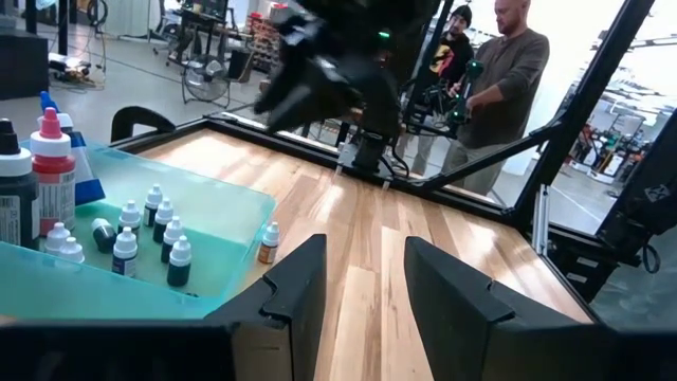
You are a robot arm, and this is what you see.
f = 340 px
The gap from the gripper tips to the white-capped bottle seen at (125, 249) is around 0.273 m.
In the gripper's forward direction, the gap from the tips to the dark food coloring bottle seen at (175, 228) measures 0.202 m.
The lateral shift required before the jaws line up with the dark food coloring bottle seen at (175, 228) is 0.171 m left.
